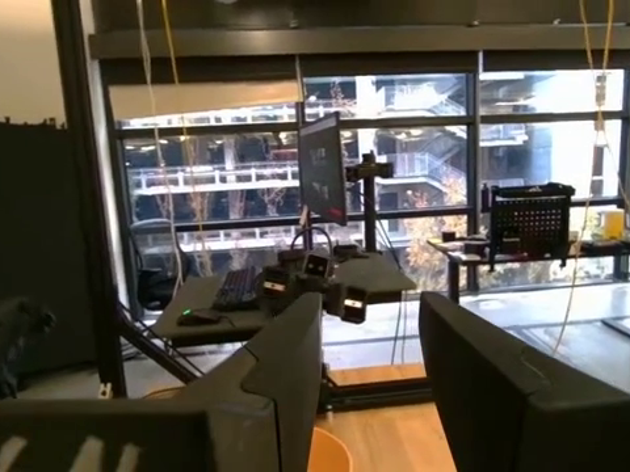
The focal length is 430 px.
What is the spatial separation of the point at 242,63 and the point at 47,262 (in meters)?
2.164

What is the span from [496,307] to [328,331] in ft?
5.186

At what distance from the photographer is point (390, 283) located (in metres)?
1.312

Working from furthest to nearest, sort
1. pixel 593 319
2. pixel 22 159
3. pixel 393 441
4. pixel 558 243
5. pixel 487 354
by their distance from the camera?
pixel 593 319, pixel 22 159, pixel 558 243, pixel 393 441, pixel 487 354

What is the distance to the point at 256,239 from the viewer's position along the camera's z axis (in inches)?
156.32

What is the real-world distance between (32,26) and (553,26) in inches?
170.72

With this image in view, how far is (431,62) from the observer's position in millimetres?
3814

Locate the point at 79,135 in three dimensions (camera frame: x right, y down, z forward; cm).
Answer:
(-40.9, -17.5, 76.0)

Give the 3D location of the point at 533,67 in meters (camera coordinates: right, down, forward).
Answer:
(2.053, -1.584, 3.917)

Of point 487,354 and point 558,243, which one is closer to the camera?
point 487,354

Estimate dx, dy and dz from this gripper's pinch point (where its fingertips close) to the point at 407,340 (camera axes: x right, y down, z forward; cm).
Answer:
(71.0, 79.5, 320.6)

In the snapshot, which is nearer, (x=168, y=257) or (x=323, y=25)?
(x=323, y=25)

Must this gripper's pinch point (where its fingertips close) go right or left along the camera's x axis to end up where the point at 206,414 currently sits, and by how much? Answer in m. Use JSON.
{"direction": "left", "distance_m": 0.024}

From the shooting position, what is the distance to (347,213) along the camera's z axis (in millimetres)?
1258

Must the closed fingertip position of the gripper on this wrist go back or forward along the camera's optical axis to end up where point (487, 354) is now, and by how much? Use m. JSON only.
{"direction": "back", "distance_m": 0.038}

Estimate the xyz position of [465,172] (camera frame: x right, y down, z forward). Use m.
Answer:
(1.451, -0.613, 4.071)

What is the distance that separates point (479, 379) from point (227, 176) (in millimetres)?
3933

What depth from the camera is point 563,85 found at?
3980 millimetres

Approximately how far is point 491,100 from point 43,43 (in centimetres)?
380.7

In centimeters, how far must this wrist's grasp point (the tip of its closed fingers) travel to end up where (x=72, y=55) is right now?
83.3

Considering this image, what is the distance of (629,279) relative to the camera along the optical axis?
4.213m

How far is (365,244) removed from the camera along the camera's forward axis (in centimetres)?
178.2

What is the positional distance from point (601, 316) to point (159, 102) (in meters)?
4.149

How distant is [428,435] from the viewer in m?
0.783

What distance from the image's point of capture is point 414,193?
161.24 inches

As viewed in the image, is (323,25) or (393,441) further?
(323,25)

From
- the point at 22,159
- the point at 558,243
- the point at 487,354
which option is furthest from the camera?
the point at 22,159
